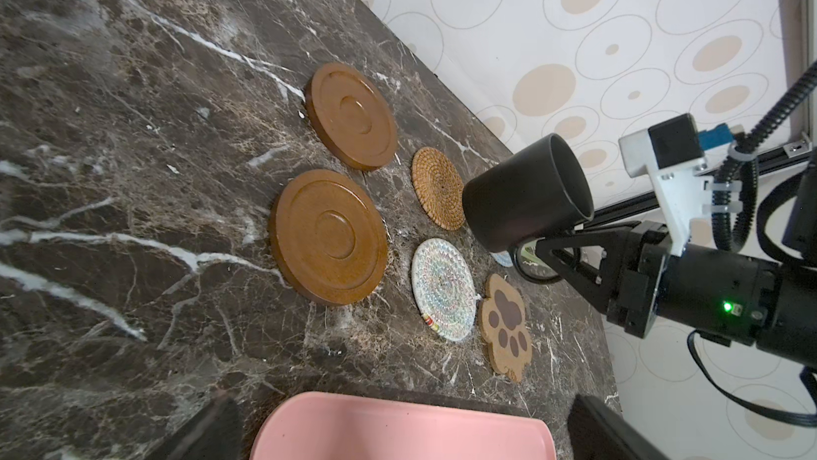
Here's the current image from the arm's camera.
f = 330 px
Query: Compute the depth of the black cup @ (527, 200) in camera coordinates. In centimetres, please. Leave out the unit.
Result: 31.8
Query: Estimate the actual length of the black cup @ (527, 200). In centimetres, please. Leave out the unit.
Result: 12.5
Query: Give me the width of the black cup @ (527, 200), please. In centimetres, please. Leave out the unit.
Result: 7.9
